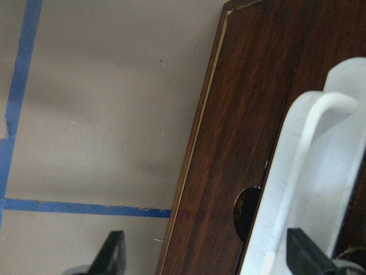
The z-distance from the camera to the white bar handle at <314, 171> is 12.8 cm.
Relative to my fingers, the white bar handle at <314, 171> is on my right.
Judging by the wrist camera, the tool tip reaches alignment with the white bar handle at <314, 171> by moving up.
